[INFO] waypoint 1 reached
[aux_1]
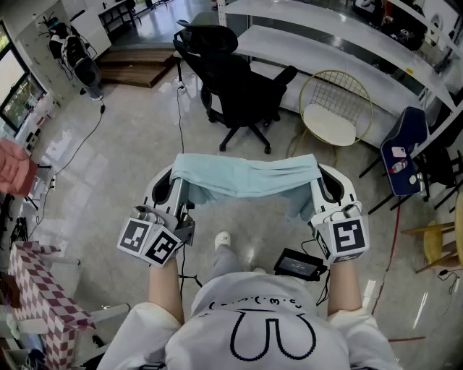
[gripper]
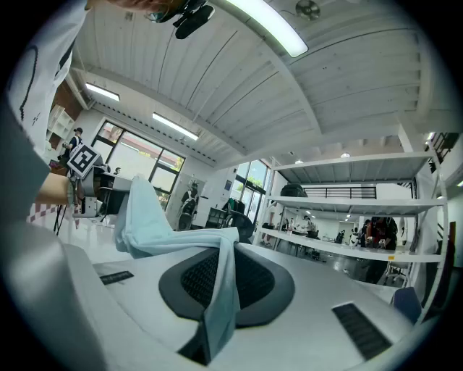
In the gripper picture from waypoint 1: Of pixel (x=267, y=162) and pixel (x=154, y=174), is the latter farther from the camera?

no

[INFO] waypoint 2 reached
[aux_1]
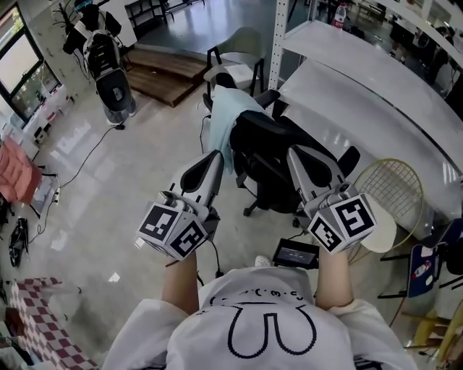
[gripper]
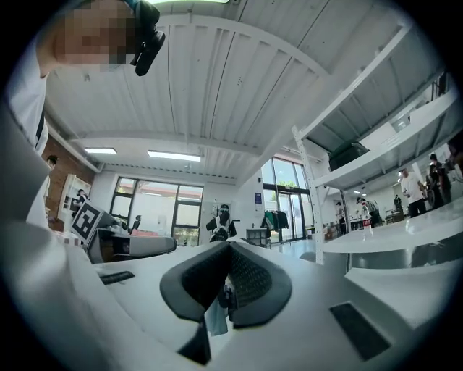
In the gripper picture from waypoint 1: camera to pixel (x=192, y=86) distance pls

147cm from the camera.

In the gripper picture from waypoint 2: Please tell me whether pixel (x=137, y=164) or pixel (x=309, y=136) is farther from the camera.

Pixel (x=137, y=164), it's more distant.

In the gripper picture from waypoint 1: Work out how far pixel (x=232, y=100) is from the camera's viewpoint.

The camera is 163cm from pixel (x=232, y=100).

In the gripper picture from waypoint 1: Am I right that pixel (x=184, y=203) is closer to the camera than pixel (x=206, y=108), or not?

no

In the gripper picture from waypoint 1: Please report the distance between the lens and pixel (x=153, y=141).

Approximately 334cm.

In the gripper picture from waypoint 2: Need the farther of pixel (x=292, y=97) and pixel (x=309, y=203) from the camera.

Farther: pixel (x=309, y=203)

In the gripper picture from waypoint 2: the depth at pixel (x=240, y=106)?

152cm, roughly.

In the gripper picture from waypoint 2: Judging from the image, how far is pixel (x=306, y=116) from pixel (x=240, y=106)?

My estimate is 105cm.

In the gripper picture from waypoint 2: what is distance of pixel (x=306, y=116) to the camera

Pixel (x=306, y=116) sits about 130cm away.

